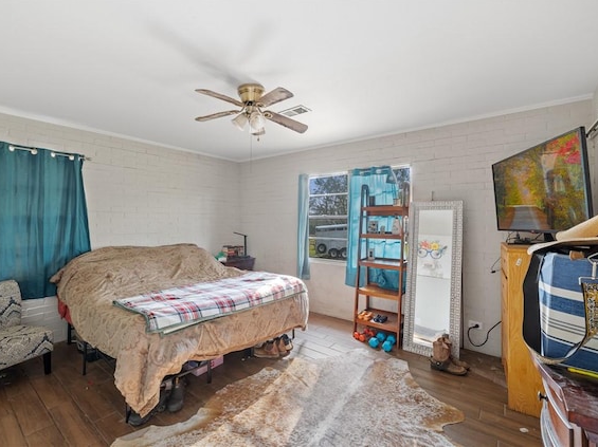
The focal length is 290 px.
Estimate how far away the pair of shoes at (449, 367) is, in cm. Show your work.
Edges: (429, 360), (468, 372)
Real size ~ 38.2 cm
Apparent size = sqrt((468 - 429)**2 + (372 - 360)**2) = 41 px
Distance from the camera = focal length * real size / apparent size = 290 * 38.2 / 41 = 270.2 cm
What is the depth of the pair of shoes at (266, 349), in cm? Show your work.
Edges: (252, 351), (279, 349)
Real size ~ 27.8 cm
Apparent size = sqrt((279 - 252)**2 + (351 - 349)**2) = 27 px
Distance from the camera = focal length * real size / apparent size = 290 * 27.8 / 27 = 298.6 cm
